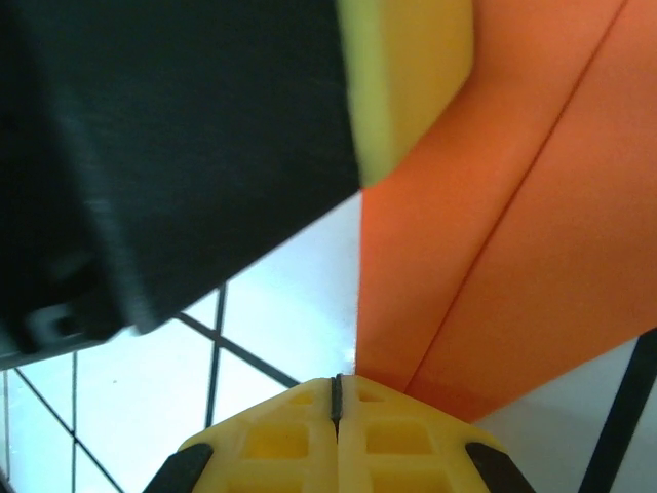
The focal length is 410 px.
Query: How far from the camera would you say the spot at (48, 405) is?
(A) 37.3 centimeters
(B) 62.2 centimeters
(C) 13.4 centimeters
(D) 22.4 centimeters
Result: (D)
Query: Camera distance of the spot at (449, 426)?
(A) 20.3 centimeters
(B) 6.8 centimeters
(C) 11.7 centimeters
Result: (B)
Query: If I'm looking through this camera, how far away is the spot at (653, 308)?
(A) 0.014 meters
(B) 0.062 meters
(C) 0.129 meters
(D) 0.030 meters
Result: (B)
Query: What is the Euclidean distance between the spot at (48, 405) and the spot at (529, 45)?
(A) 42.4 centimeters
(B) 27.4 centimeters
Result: (B)
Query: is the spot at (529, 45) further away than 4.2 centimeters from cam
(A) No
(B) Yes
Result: (B)
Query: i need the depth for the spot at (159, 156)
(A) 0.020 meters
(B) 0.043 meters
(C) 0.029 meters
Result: (B)
